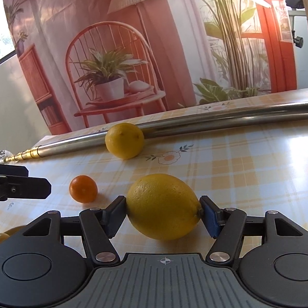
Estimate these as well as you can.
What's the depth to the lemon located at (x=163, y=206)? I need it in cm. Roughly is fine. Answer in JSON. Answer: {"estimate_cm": 12}
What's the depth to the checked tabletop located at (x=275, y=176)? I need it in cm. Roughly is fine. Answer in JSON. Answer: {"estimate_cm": 18}
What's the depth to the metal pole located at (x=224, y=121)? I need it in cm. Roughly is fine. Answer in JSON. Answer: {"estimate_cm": 27}
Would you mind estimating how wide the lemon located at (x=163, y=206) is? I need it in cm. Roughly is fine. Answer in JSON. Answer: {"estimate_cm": 5}
